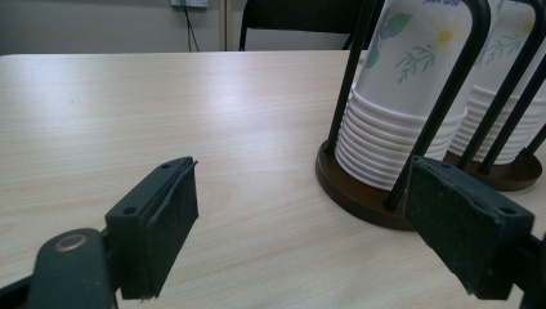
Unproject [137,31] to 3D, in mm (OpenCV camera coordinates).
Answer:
(-625, -566, 1275)

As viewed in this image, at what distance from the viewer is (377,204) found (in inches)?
6.86

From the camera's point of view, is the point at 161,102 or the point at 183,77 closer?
the point at 161,102

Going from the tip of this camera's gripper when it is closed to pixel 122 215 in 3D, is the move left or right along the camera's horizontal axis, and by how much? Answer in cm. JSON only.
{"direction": "left", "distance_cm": 4.2}

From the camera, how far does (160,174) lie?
0.262 ft

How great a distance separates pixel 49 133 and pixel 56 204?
95 mm

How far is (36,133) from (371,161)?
264mm

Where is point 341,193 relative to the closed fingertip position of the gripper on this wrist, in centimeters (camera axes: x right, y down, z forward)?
(3.5, 1.8, 6.8)

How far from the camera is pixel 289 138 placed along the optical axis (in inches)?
10.08

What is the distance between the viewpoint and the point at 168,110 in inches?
11.09

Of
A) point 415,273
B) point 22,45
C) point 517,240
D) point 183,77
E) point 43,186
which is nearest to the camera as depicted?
point 517,240

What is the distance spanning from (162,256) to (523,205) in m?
0.25

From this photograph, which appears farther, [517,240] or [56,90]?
[56,90]

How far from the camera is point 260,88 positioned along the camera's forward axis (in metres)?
0.35

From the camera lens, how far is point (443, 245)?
0.08 m

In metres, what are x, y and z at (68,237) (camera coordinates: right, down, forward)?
(-0.043, 0.018, 0.059)

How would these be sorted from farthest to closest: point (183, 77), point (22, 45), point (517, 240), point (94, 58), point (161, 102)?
point (22, 45) → point (94, 58) → point (183, 77) → point (161, 102) → point (517, 240)

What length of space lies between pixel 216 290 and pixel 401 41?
0.516 feet

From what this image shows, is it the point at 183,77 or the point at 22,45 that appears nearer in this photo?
the point at 183,77

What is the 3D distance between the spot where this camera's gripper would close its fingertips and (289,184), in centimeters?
9.0

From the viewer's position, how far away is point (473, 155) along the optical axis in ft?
0.60

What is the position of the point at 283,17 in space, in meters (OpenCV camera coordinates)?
(0.037, -0.469, 0.950)

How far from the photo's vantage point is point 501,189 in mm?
212

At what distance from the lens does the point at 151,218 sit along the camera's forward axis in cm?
6.4

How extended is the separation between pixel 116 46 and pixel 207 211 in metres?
1.40

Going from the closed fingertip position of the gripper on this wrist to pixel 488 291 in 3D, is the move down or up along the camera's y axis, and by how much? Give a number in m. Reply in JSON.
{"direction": "down", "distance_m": 0.025}

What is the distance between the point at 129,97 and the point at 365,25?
0.25m
